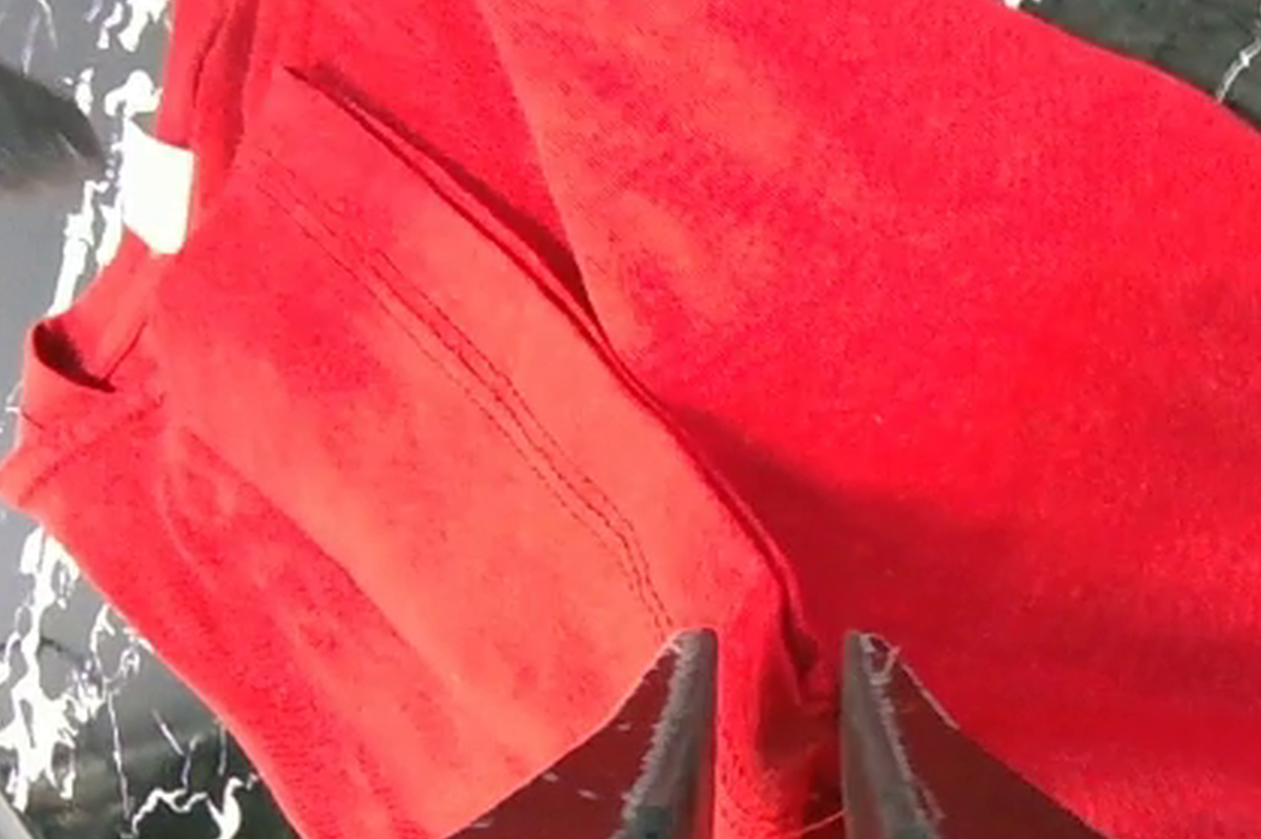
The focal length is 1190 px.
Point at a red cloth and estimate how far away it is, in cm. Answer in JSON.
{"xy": [668, 267], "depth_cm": 18.8}
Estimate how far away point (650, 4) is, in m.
0.188
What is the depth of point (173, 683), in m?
0.316
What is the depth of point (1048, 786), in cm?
16.1
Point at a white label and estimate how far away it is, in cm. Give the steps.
Pixel: (158, 170)
Endpoints: (158, 140), (158, 252)
Apparent span = 252 − 140 = 112 px
True span ≈ 2.6 cm
Distance from the camera = focal length × true span / apparent span = 1190 × 2.6 / 112 = 27.6 cm
